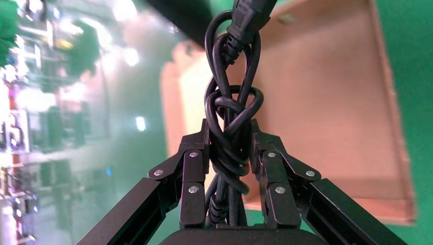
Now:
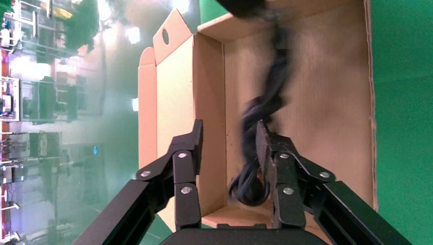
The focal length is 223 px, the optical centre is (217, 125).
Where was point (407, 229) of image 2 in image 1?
out of view
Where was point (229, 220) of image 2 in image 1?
hidden
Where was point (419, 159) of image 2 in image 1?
out of view
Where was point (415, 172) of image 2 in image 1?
out of view
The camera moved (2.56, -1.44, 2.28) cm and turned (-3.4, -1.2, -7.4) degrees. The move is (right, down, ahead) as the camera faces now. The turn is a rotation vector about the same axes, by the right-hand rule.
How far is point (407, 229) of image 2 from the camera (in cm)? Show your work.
Match in image 1: out of view, so can't triangulate
Depth by eye ≈ 18.7 cm
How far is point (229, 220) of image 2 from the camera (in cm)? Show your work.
Match in image 1: hidden, so can't triangulate
Depth by eye ≈ 25.7 cm
